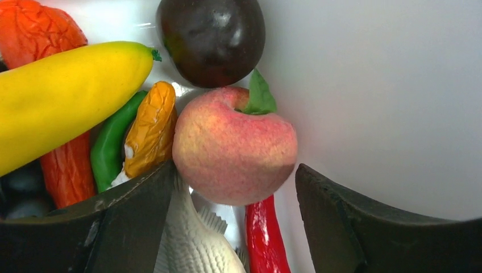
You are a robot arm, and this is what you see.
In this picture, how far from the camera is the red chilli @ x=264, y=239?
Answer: about 18.8 cm
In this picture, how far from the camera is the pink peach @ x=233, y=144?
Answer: about 11.6 cm
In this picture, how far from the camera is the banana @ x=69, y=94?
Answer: about 10.0 cm
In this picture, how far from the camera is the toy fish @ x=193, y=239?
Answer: about 16.7 cm
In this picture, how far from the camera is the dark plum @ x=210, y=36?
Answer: about 12.2 cm
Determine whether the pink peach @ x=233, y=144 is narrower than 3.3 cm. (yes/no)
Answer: no
